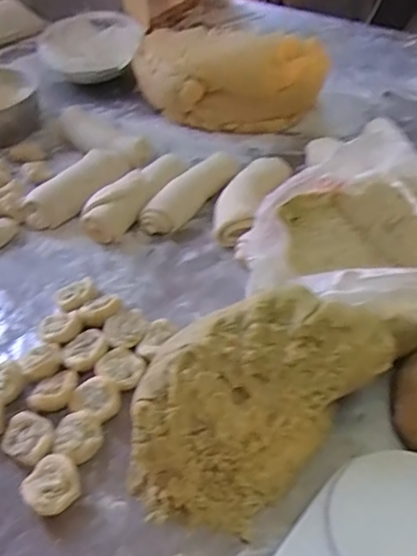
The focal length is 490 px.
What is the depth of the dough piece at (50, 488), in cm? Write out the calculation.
Opposite edges: (27, 505), (72, 460)
True size ≈ 6.0 cm
Size in the image = √((72 - 27)² + (505 - 460)²) = 64 px
Depth = focal length × true size / size in the image = 490 × 6.0 / 64 = 45.9 cm
